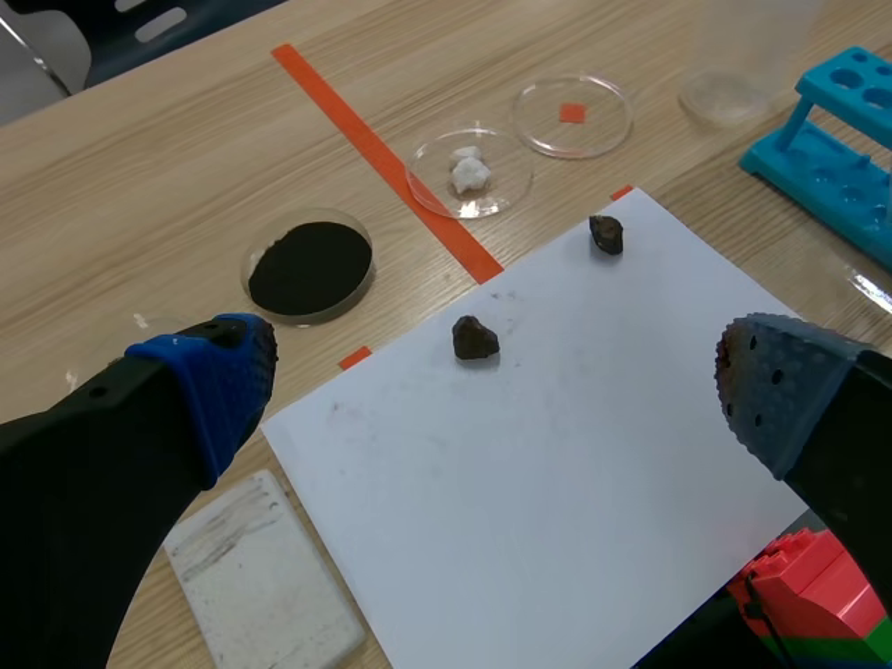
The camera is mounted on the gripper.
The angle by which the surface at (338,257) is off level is 2 degrees.
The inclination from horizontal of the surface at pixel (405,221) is 0 degrees.
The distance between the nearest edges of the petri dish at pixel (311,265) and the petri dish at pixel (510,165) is 4.6 centimeters.
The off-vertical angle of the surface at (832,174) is 89 degrees.
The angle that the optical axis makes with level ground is 60 degrees.
